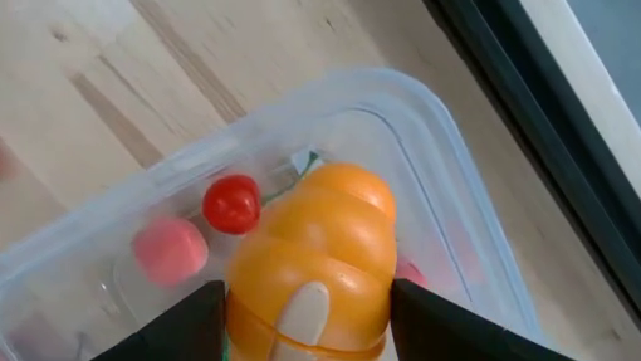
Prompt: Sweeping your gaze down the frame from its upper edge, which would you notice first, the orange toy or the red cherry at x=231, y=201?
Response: the red cherry

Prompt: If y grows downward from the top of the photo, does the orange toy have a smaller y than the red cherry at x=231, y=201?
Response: no

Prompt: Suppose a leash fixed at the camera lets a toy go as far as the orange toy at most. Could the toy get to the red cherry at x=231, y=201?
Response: no

